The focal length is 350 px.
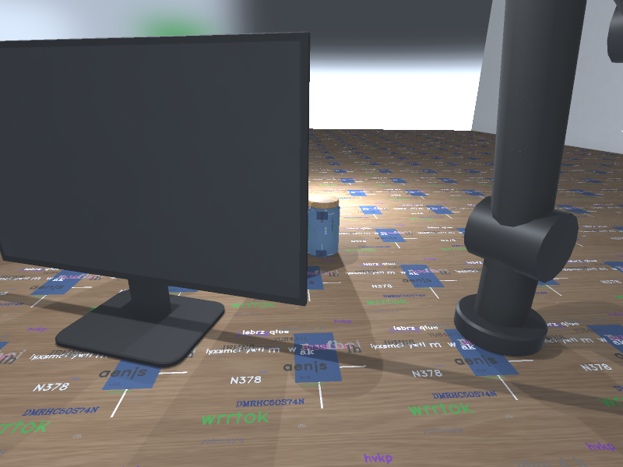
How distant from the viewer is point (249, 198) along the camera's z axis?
1.529 ft

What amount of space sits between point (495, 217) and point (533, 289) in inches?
4.93

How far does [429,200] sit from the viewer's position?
4.569 feet

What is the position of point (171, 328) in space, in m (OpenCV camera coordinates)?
(-0.225, 0.153, 0.571)

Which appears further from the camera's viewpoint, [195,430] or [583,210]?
[583,210]

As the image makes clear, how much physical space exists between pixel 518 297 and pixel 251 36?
1.666 feet

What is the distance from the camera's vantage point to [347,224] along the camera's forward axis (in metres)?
1.10

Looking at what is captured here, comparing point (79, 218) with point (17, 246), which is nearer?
point (79, 218)

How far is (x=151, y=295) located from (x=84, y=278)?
0.900 ft

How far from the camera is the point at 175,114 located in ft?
1.48

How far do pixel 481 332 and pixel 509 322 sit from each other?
4.6 cm

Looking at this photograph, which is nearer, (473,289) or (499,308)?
(499,308)

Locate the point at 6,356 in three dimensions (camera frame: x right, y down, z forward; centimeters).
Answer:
(-44.6, 18.0, 51.9)

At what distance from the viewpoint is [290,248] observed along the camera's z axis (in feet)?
1.56

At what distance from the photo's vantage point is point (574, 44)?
0.39m

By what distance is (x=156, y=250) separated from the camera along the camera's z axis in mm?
533

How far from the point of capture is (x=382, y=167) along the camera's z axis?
2.08 metres

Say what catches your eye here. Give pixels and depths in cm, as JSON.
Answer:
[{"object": "jar", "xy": [323, 226], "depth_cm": 83.1}, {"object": "monitor", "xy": [158, 177], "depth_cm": 48.9}]
